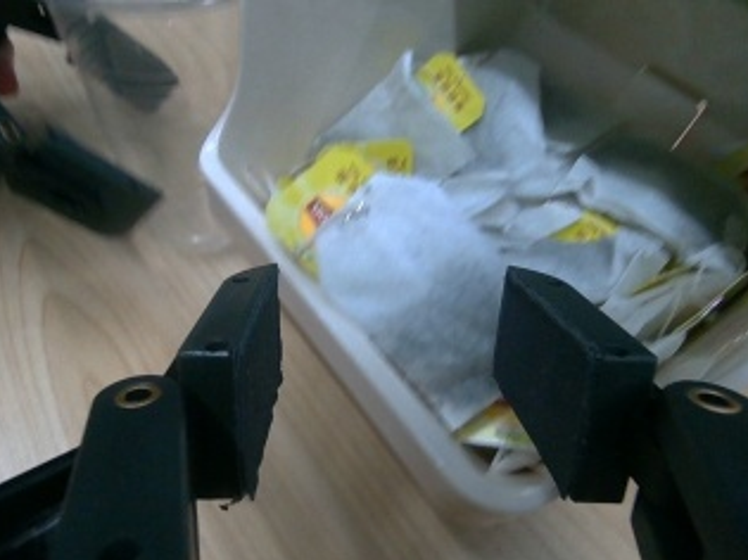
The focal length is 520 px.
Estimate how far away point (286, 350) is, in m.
0.188
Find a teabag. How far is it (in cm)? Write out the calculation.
Pixel: (411, 266)
Edge pixels: (375, 343), (488, 238)
Apparent size = sqrt((488 - 375)**2 + (343 - 238)**2) = 154 px
Real size ~ 4.0 cm
Distance = focal length * real size / apparent size = 520 * 4.0 / 154 = 13.5 cm
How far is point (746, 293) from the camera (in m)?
0.151
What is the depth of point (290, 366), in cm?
18.4
